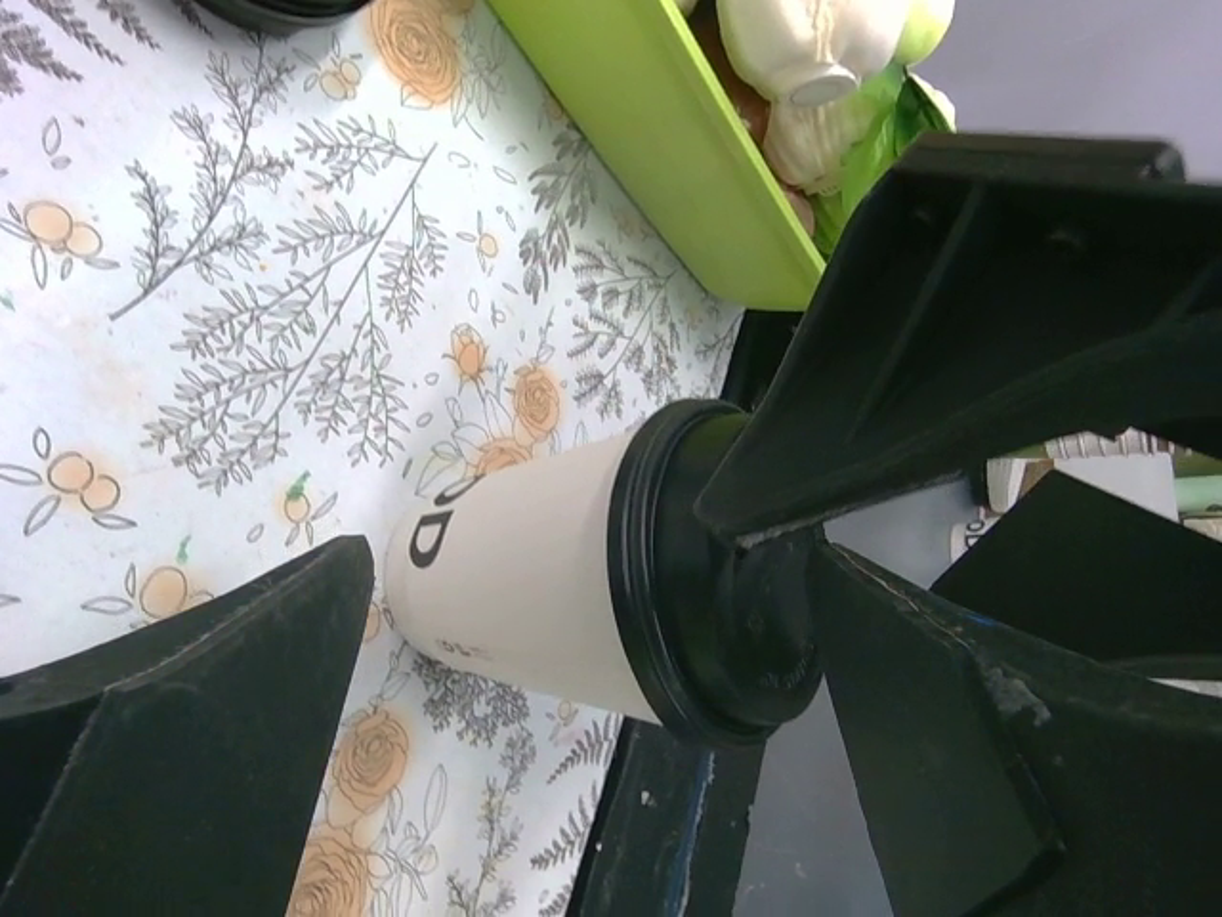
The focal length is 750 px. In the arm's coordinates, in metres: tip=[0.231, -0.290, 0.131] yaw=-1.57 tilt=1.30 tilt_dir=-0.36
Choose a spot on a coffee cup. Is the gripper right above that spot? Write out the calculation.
Coffee cup: at (516, 574)
Going straight down, the gripper lands at: (290, 584)
Error right in the picture ≈ 0.023 m
Error up in the picture ≈ 0.001 m
Picture right, in the arm's axes = (cos(yaw), sin(yaw)) = (cos(-1.57), sin(-1.57)) = (0.001, -1.000)
Picture up, in the arm's axes = (-sin(yaw), cos(yaw)) = (1.000, 0.001)
Move = error right × picture right + error up × picture up = 0.023 × (0.001, -1.000) + 0.001 × (1.000, 0.001) = (0.001, -0.023) m
New position = tip + move = (0.231, -0.290) + (0.001, -0.023) = (0.232, -0.313) m
Length of the move = √(0.001² + (-0.023)²) = 0.023 m
Lined up (within 0.02 m)? 0.023 ≥ 0.02, so no
